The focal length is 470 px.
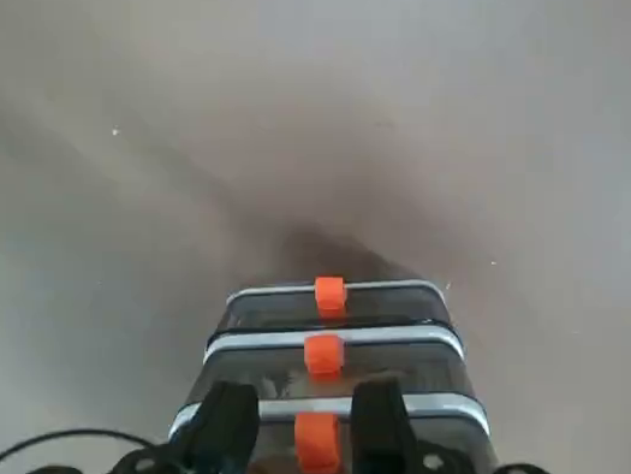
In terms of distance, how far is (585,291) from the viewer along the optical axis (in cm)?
26.7

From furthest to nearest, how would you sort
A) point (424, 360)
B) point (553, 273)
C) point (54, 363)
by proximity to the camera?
point (54, 363) > point (553, 273) > point (424, 360)

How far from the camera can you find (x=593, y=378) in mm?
289

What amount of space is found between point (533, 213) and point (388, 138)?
0.297ft

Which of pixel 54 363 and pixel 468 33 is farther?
pixel 54 363

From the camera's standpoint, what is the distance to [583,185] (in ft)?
0.80

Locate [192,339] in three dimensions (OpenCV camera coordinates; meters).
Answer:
(-0.079, 0.066, 0.300)

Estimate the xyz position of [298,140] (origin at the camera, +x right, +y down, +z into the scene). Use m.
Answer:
(-0.009, -0.050, 0.246)

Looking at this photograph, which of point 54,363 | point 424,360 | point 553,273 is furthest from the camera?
point 54,363

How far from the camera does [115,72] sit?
241 millimetres

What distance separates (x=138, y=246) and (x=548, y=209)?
23.4 centimetres

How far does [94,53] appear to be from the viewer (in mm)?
238

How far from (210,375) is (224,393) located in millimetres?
90

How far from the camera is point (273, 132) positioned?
0.25m

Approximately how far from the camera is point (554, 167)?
24.1 centimetres

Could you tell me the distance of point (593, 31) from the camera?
21.6 centimetres

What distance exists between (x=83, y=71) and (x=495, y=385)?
0.30 meters

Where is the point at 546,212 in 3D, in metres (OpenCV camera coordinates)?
(0.127, -0.014, 0.251)

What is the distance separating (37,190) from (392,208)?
0.654 ft

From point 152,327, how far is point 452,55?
0.775 ft

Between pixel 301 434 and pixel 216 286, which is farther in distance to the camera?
pixel 216 286

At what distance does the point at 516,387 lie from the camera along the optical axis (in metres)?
0.30
